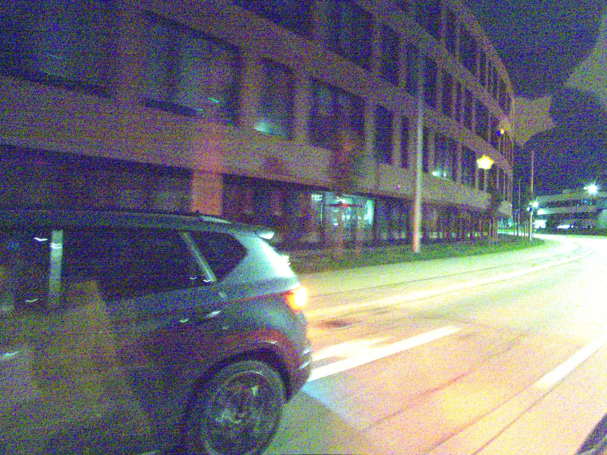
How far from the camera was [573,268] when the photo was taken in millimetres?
14065

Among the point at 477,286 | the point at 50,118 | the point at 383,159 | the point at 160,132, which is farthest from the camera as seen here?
the point at 383,159

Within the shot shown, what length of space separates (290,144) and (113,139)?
253 inches

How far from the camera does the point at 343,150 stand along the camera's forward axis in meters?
13.7

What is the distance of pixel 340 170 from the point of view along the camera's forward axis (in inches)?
551

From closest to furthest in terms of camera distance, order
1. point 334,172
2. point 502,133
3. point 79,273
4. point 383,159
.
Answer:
point 79,273
point 334,172
point 383,159
point 502,133

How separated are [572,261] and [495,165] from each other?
2009 cm

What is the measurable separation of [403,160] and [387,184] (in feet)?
8.05

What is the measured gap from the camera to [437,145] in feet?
79.4

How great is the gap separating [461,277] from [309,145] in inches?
335

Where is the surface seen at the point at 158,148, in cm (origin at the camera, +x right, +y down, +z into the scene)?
(-448, -235, 1180)

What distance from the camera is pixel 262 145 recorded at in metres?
14.2

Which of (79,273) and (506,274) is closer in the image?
(79,273)

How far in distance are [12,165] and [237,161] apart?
6567mm

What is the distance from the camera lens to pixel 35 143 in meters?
10.9

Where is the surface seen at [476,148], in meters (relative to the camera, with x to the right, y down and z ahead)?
(13.60, -6.01, 29.01)

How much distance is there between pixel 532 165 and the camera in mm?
40894

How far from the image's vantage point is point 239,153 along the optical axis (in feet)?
44.8

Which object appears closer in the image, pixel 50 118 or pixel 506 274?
pixel 50 118

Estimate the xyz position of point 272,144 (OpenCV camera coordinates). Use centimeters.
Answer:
(-116, -309, 1461)

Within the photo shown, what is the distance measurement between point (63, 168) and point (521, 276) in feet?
47.4

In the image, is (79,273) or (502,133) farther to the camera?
(502,133)

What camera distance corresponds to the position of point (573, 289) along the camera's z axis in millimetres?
8905
